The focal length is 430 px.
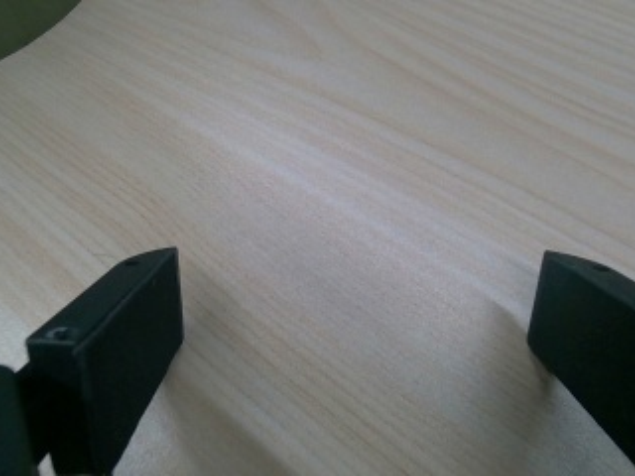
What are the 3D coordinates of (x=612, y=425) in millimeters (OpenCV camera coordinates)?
(46, 30, 68)

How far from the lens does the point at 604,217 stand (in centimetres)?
12.2

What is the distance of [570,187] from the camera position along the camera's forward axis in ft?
0.41

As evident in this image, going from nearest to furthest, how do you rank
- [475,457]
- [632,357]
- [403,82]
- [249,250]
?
[632,357] < [475,457] < [249,250] < [403,82]

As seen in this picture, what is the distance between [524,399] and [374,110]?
93mm

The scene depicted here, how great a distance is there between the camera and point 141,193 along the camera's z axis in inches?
4.91

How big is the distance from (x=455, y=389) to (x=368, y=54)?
114 mm

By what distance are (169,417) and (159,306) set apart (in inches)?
1.33

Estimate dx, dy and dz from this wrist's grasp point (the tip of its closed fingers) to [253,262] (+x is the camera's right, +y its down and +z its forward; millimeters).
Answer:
(-25, 0, 2)

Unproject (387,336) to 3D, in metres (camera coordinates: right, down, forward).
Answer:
(0.017, 0.024, 0.106)

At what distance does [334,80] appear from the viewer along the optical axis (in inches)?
5.75

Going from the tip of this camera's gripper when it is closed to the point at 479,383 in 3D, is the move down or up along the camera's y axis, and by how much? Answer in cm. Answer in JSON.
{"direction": "down", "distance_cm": 2.8}

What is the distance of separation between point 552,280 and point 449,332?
3.2 centimetres

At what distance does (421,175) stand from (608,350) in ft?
0.23

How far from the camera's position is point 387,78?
0.481 ft

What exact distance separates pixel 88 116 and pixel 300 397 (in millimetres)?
111

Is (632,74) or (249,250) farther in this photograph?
(632,74)

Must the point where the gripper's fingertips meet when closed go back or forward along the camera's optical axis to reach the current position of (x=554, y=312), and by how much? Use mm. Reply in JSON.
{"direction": "back", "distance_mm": 31}

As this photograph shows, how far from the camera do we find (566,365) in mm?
79

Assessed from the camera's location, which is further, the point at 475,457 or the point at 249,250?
the point at 249,250

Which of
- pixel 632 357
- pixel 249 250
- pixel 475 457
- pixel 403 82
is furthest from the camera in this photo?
pixel 403 82

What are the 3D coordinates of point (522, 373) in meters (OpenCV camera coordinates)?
(0.049, 0.032, 0.102)

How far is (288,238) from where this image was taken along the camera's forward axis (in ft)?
0.39

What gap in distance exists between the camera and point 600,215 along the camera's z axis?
12.2 centimetres

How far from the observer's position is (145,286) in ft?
0.24

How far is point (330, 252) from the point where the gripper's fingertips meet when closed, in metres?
0.006

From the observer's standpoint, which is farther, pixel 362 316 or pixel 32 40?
pixel 32 40
